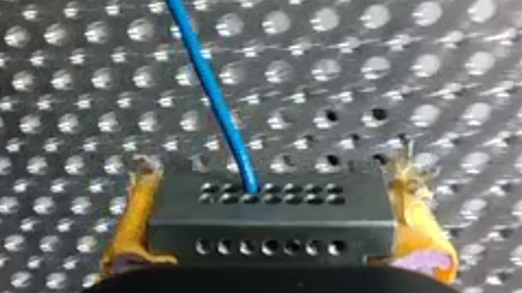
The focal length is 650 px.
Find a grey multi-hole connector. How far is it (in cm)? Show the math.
Location: (317, 219)
Opposite edges: (151, 215), (392, 215)
Size in the image = 392 - 151 = 241 px
True size: about 4.5 cm
Depth = focal length * true size / size in the image = 650 * 4.5 / 241 = 12.1 cm
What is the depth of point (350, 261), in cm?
12.3
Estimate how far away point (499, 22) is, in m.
0.246
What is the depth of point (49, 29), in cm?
28.7
